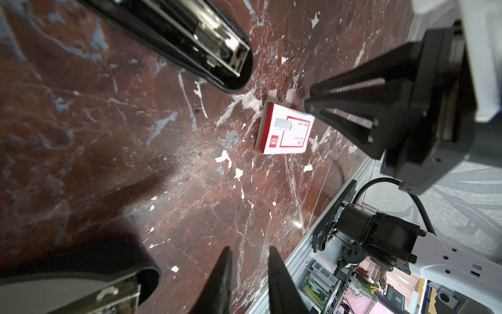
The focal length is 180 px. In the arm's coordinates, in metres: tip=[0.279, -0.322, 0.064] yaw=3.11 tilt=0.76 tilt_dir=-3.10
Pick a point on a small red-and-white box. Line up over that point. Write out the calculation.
Small red-and-white box: pixel (286, 124)
Going straight down, the gripper lands at: (197, 207)
Error right in the picture ≈ 0.087 m
Error up in the picture ≈ 0.044 m
Picture right, in the arm's axes = (cos(yaw), sin(yaw)) = (cos(3.11), sin(3.11)) = (-1.000, 0.032)
Picture up, in the arm's axes = (-sin(yaw), cos(yaw)) = (-0.032, -1.000)
Move = error right * picture right + error up * picture up = 0.087 * (-1.000, 0.032) + 0.044 * (-0.032, -1.000) = (-0.088, -0.041) m
Goal = tip + move = (0.279, -0.322) + (-0.088, -0.041) = (0.191, -0.363) m
Length of the move = sqrt((-0.088)^2 + (-0.041)^2) = 0.097 m
Lined up before the move (within 0.02 m)? 0.097 >= 0.02, so no
